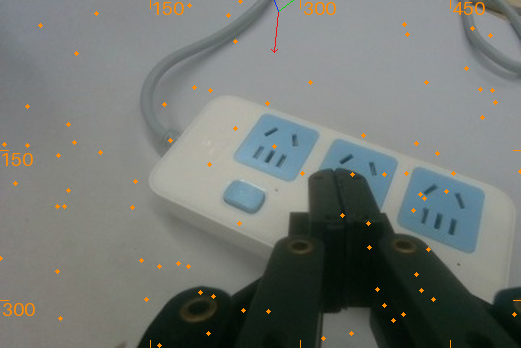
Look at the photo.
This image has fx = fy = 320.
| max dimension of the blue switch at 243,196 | 1.9 cm |
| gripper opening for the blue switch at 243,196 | 1.2 cm |
